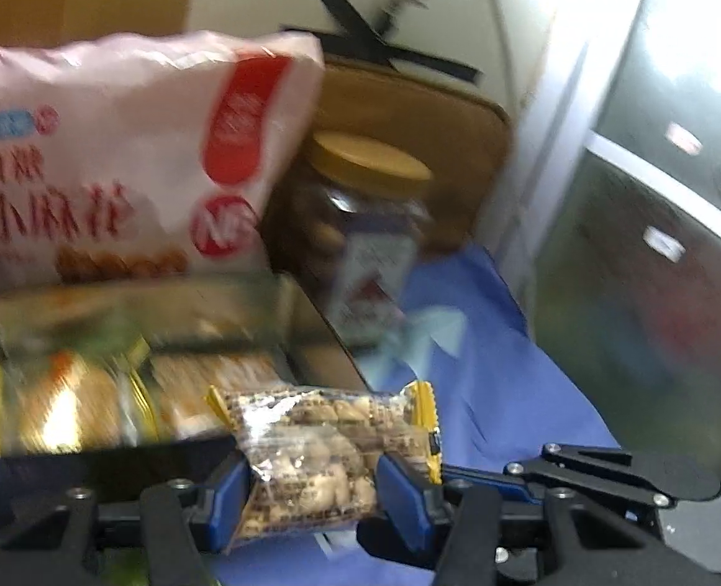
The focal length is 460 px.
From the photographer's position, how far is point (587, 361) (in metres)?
0.507

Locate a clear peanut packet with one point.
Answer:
[322, 444]

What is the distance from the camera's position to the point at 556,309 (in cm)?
53.7

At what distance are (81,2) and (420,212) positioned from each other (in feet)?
0.935

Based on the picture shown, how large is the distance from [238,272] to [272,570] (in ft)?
0.605

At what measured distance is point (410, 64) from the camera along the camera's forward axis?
390mm

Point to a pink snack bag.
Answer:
(123, 176)

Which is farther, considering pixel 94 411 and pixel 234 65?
pixel 234 65

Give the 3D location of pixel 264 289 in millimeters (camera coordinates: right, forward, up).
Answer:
(-63, 302, 3)

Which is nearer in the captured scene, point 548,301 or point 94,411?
point 94,411

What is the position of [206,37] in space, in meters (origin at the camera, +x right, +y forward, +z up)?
(-0.092, 0.251, 0.166)

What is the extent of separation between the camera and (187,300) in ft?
0.914

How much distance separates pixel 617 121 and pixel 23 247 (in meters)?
0.562

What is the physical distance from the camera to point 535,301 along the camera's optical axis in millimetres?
560

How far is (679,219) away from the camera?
0.402 m

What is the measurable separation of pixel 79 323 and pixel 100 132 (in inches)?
4.53

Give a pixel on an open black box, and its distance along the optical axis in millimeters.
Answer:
[80,475], 157 millimeters

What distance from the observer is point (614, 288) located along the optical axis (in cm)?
47.3

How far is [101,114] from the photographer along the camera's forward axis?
213mm

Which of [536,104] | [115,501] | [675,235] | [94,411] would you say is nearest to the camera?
[115,501]
